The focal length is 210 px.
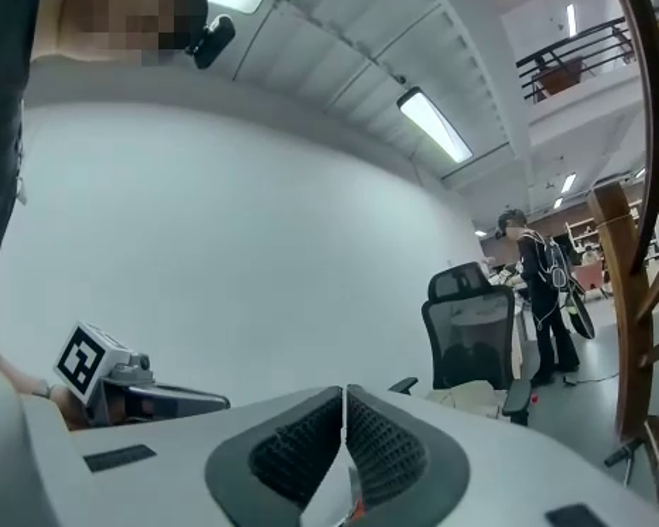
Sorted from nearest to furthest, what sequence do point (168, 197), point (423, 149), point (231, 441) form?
point (231, 441) < point (168, 197) < point (423, 149)

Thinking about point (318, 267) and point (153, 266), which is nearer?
point (153, 266)

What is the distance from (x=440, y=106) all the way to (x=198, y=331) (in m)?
2.49

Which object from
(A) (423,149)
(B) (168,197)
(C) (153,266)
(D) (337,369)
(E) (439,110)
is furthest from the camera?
(A) (423,149)

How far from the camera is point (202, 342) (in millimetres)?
670

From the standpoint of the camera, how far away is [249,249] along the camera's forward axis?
889 mm

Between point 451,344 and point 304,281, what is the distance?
0.88 meters

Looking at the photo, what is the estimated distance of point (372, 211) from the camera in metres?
1.53

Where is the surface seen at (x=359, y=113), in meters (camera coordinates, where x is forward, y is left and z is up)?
(1.651, -0.248, 1.316)

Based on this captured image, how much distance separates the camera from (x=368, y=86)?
4.568 feet

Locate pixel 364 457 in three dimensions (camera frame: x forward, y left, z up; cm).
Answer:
(7.5, -1.5, -8.9)

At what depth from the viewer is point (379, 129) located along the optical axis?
1.86 metres

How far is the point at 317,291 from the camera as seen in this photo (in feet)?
3.38

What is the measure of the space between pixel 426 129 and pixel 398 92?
1.338 feet

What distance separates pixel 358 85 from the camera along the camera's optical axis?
1374mm

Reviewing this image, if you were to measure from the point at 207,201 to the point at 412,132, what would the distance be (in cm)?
208.4

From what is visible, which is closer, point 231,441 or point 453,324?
point 231,441

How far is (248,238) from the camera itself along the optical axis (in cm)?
90.1

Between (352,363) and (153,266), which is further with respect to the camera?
(352,363)

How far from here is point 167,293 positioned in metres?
0.65

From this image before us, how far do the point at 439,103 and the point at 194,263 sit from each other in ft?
7.51

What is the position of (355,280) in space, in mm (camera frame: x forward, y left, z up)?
(1210, -151, -97)

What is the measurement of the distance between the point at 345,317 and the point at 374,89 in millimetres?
1725
